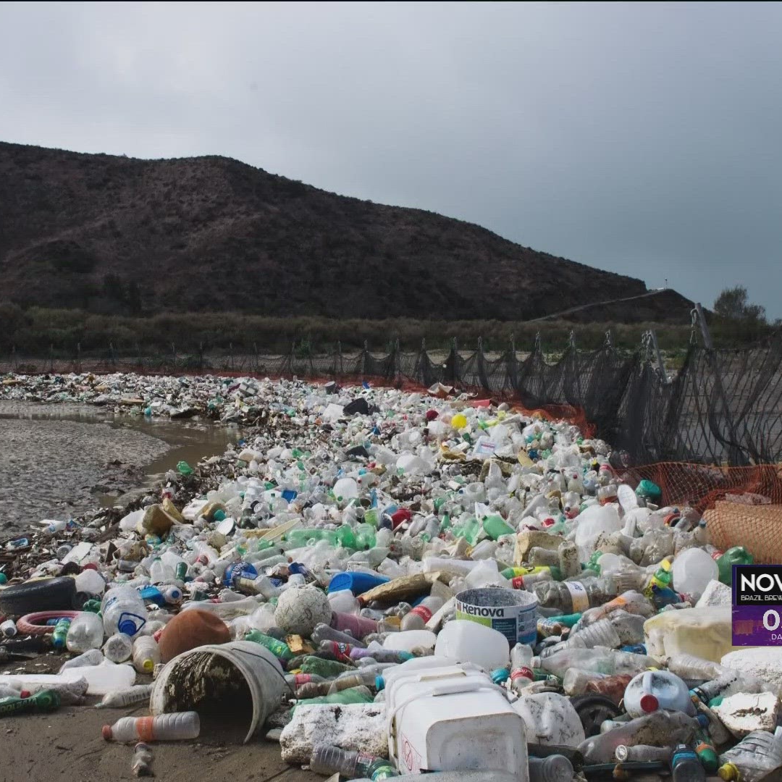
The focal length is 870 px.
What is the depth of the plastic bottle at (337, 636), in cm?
329.5
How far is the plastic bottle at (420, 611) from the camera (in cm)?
350.1
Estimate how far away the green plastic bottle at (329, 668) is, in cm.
302.3
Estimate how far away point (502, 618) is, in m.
3.02
